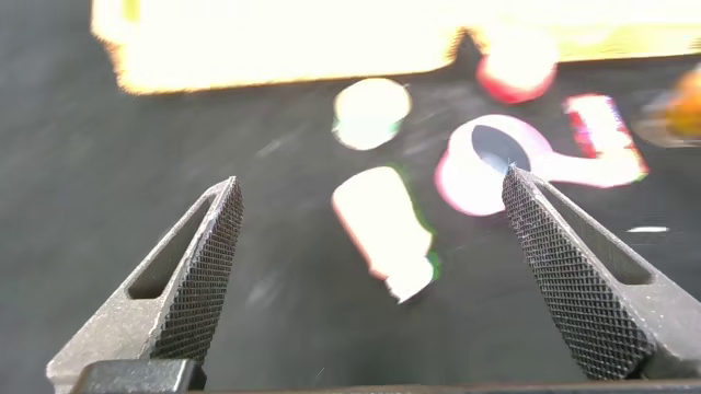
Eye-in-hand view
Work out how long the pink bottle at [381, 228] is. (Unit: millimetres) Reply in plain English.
I'd guess 114 mm.
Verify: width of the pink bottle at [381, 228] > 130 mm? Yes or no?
No
